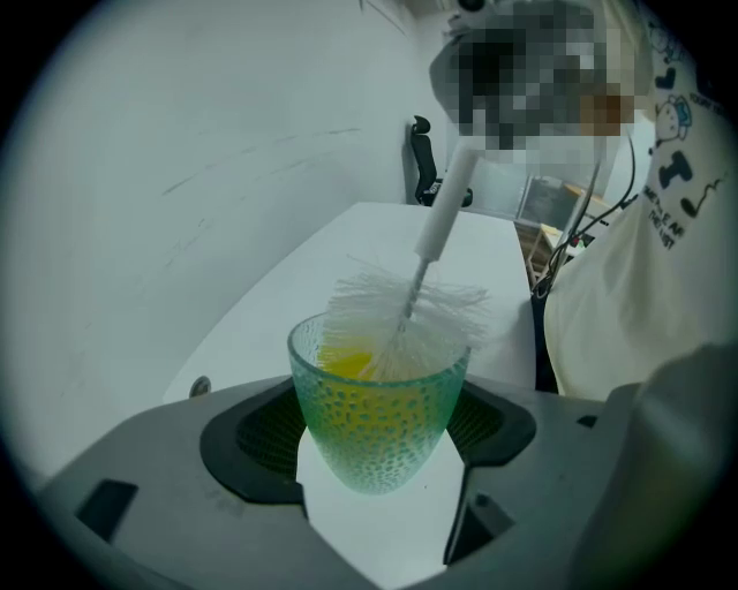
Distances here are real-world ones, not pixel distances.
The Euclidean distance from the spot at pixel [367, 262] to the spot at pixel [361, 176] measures 0.823 m.
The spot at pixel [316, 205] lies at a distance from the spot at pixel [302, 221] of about 0.109 m.
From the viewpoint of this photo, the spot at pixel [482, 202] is 1.909 m away.
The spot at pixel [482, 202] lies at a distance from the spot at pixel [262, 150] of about 2.440 m.
